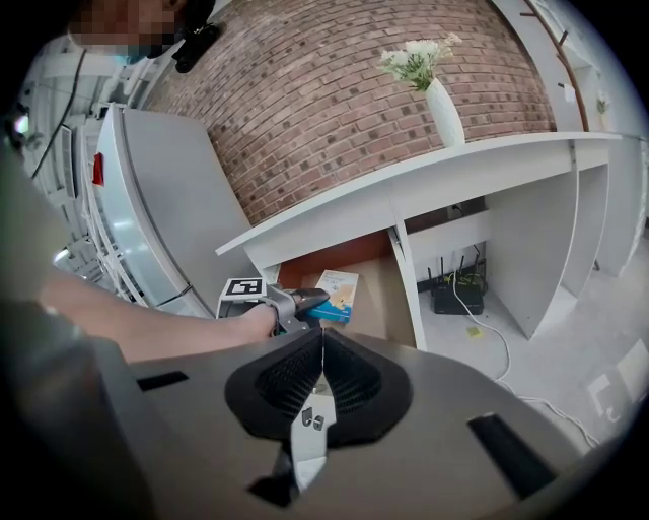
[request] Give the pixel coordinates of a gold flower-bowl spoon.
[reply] Not found.
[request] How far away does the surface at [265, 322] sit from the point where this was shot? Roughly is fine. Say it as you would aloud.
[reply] Seven inches.
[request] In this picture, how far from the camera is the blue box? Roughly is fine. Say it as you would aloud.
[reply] Eleven inches.
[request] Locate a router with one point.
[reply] [446, 301]
